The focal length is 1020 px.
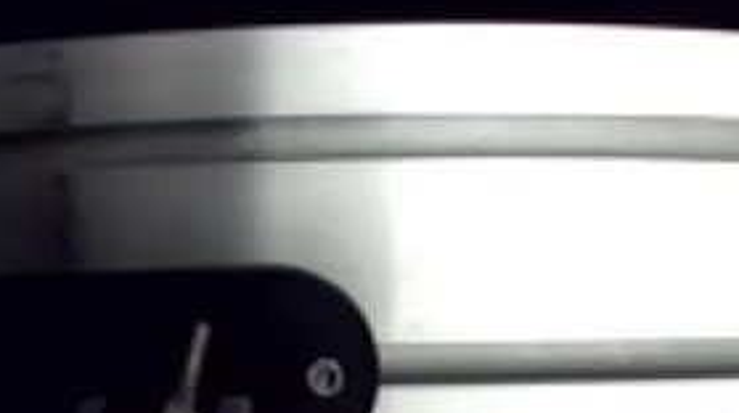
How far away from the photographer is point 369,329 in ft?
0.695

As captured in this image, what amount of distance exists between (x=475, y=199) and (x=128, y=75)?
0.259 feet

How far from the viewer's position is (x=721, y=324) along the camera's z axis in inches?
8.62

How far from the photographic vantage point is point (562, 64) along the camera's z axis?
0.701 feet

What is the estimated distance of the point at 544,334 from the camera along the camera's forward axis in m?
0.219

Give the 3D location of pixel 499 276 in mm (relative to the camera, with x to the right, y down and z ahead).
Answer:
(28, 15, 218)

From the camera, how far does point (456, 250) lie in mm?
218

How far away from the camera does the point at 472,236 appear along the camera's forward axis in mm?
217

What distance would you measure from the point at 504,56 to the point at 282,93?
0.156ft

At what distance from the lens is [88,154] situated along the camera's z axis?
0.220 metres

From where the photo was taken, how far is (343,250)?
218 millimetres

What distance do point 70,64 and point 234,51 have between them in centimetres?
3.6

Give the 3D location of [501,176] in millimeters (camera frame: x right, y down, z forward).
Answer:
(28, -7, 216)

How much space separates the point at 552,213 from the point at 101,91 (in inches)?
3.95

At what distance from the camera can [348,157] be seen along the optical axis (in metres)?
0.218

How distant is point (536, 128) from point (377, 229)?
0.135 ft

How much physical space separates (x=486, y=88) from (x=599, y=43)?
2.7 centimetres

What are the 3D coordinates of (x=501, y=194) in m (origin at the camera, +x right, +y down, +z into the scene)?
(0.028, -0.003, 0.216)
